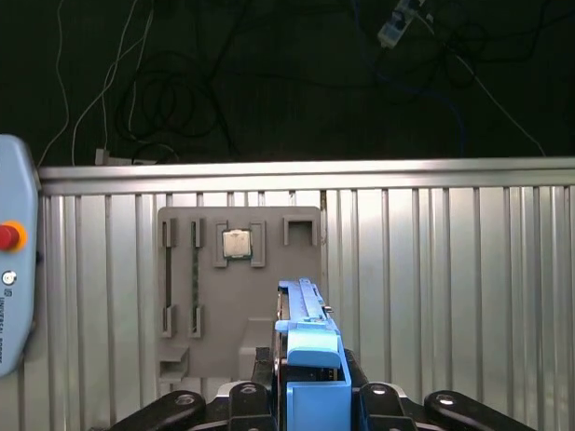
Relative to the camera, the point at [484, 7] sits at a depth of 1334mm.
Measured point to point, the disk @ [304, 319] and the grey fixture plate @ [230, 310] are 330mm apart.
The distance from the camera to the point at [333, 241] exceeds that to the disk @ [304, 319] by 323mm.
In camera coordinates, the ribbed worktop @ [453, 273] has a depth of 478mm.
